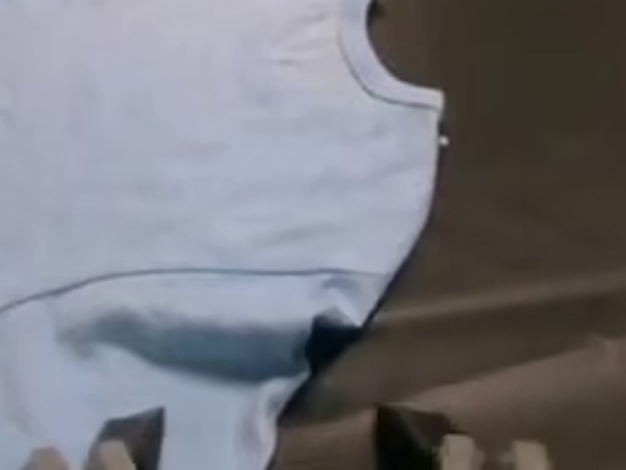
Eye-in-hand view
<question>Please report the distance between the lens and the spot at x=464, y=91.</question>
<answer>Roughly 387 mm.</answer>
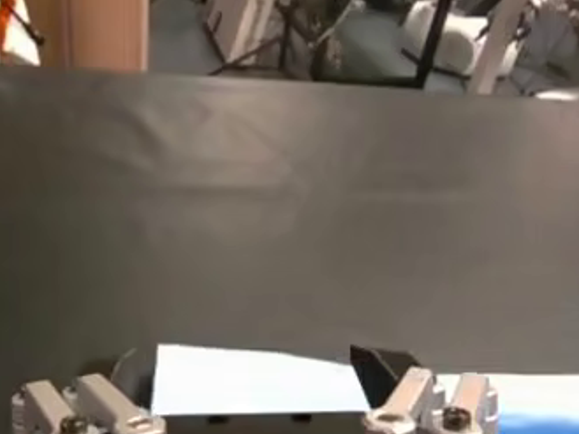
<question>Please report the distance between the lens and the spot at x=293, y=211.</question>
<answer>Roughly 398 mm.</answer>
